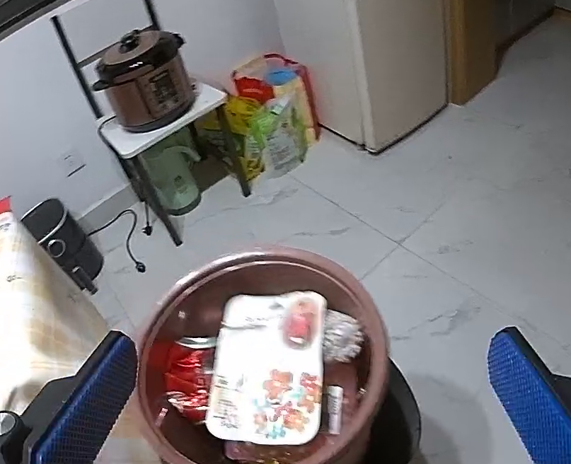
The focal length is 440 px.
Let me know whether the basin at (x=374, y=352) is farther from the camera than 70 cm. Return a boolean.
false
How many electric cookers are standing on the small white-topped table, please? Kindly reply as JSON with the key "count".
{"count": 1}
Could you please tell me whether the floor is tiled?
Yes, it is tiled.
How far is the spot at (x=269, y=373) from me, looking through this camera in centimeters? Digits only.
41.4
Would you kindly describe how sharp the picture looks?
The picture is somewhat soft and blurry, with little fine detail.
For the spot at (x=353, y=8) and the spot at (x=66, y=390), how much farther from the camera is the first in centimeters? Digits only.
112.3
Checking: how far is the spot at (x=344, y=335) from my camera right now in centimeters? Digits only.
42.1
